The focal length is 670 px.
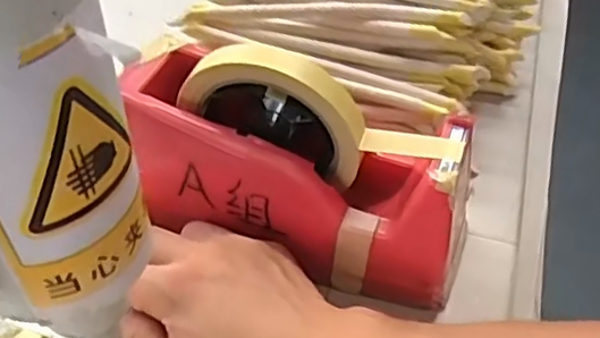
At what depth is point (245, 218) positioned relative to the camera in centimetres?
36.9

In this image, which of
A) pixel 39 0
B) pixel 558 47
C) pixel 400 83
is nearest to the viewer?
pixel 39 0

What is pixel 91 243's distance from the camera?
198mm

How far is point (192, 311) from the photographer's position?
30.8 centimetres

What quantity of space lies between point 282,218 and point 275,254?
20mm

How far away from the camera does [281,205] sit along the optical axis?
35.5 centimetres

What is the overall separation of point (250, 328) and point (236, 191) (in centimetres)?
7.9

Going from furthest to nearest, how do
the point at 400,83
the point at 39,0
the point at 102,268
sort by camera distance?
the point at 400,83, the point at 102,268, the point at 39,0

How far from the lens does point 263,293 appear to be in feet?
1.062

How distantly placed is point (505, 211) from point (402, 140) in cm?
12.2

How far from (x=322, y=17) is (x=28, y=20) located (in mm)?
311

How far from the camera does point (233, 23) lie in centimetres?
44.7

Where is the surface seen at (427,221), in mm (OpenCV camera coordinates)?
(63, 26, 331)

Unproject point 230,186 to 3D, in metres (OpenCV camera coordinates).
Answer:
(-0.036, 0.009, 0.357)

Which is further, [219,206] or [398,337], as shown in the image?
[219,206]

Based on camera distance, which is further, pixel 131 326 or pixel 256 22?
pixel 256 22

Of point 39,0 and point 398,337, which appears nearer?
point 39,0

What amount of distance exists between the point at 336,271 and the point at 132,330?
11.4 centimetres

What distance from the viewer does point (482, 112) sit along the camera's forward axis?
0.488 metres

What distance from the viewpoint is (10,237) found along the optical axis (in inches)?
7.22

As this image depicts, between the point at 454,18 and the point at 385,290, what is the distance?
0.580 feet

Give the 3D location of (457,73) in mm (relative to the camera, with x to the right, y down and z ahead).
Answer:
(101, -61, 430)

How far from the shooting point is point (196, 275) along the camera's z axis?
1.044ft
